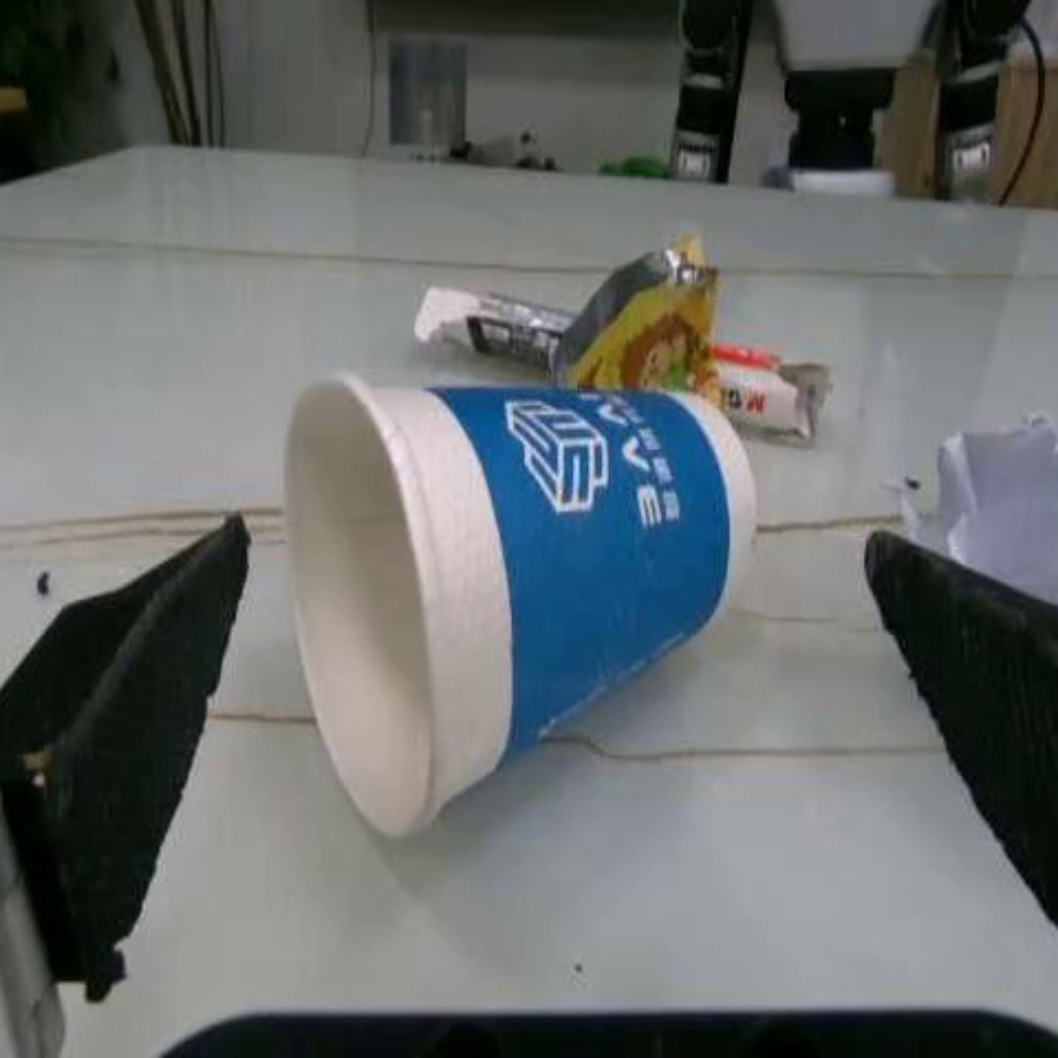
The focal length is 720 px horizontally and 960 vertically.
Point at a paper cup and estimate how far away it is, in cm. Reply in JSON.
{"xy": [508, 549], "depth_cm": 13.5}
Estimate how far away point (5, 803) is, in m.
0.07
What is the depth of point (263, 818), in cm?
16.9
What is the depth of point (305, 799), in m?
0.17
